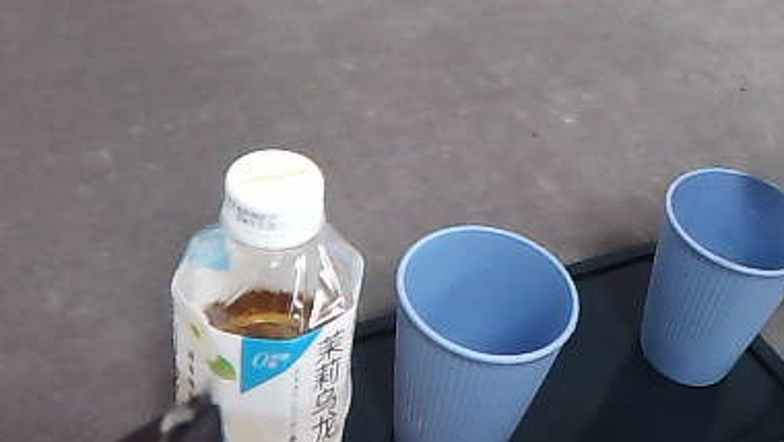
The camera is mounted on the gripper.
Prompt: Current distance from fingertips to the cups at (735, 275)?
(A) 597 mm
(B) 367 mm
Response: B

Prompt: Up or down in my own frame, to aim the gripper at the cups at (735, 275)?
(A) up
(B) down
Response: B

